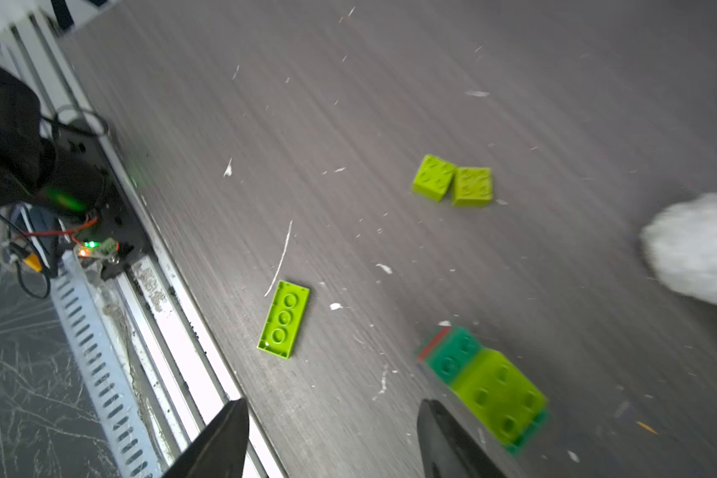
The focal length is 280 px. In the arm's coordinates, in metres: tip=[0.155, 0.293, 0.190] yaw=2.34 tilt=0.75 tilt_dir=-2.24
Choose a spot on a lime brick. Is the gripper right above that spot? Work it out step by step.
Lime brick: pixel (291, 297)
Spot straight below the gripper: (362, 366)
Offset right in the image ≈ -0.069 m
Offset up in the image ≈ 0.060 m
Image right, in the arm's axes = (cos(yaw), sin(yaw)) = (cos(2.34), sin(2.34)) = (-0.696, 0.718)
Image up, in the arm's axes = (-sin(yaw), cos(yaw)) = (-0.718, -0.696)
Move = offset right × image right + offset up × image up = -0.069 × (-0.696, 0.718) + 0.060 × (-0.718, -0.696) = (0.005, -0.091) m
Target = tip + move = (0.155, 0.293) + (0.005, -0.091) = (0.160, 0.202) m
Length of the move = √(0.005² + (-0.091)²) = 0.091 m
Lined up (within 0.02 m)? 0.091 ≥ 0.02, so no
